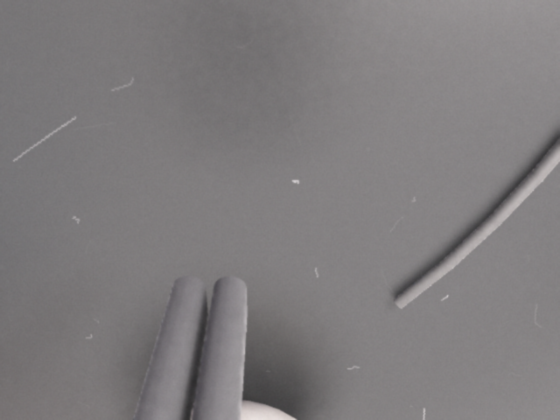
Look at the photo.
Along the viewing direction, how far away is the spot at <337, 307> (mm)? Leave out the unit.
239
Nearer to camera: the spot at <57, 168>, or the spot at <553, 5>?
spot at <553, 5>
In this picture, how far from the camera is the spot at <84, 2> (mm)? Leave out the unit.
157
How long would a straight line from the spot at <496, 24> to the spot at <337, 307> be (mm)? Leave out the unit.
160
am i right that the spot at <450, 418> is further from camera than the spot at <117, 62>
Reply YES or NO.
YES.
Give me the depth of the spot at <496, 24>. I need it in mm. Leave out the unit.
168
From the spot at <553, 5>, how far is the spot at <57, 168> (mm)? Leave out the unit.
223
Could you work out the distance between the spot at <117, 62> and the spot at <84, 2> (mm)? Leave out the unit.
24
